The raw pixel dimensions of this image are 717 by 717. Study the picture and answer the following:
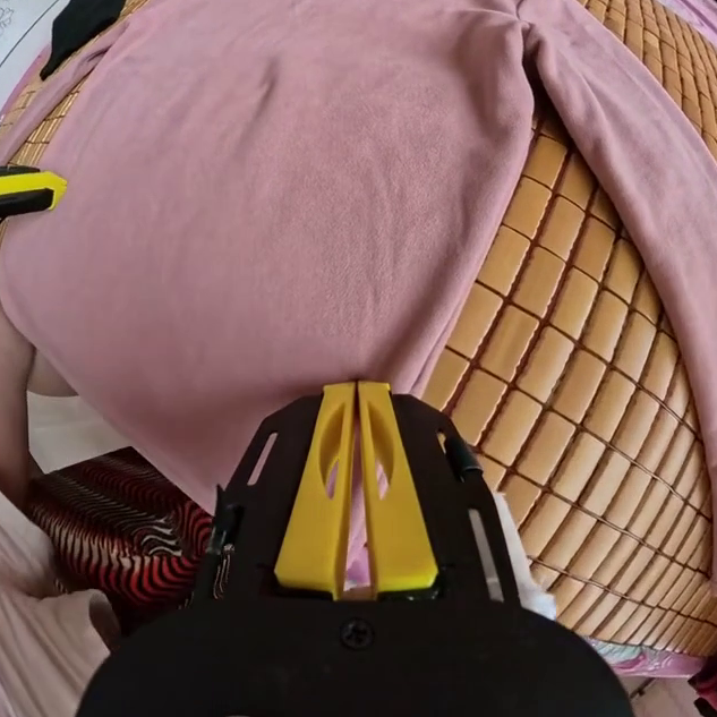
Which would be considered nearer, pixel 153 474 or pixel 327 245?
pixel 327 245

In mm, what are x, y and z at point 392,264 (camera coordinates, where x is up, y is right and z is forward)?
(58, 21, 189)

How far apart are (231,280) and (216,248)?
0.029 meters

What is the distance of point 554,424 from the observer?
17.7 centimetres

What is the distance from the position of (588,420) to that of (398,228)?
0.175 metres

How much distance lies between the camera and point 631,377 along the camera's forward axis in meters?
0.169

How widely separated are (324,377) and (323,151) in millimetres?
159

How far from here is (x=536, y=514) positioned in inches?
6.85

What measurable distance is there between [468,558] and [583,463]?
0.172 metres

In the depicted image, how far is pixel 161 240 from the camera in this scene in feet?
0.714

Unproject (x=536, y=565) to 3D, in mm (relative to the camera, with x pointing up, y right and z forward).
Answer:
(-143, 126, 171)

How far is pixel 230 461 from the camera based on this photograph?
20.5 cm

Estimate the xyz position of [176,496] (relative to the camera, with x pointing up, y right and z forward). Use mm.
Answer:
(-200, -273, 396)

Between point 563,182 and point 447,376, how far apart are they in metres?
0.168

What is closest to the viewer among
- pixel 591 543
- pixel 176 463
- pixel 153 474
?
pixel 591 543

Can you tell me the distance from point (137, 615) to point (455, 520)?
42.9 centimetres

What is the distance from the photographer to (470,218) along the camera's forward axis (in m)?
0.181

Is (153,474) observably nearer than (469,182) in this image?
No

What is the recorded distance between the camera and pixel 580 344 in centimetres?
17.7

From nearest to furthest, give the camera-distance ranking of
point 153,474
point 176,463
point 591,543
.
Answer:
point 591,543 → point 176,463 → point 153,474

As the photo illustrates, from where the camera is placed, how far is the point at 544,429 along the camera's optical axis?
178 millimetres

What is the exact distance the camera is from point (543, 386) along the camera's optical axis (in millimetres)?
180
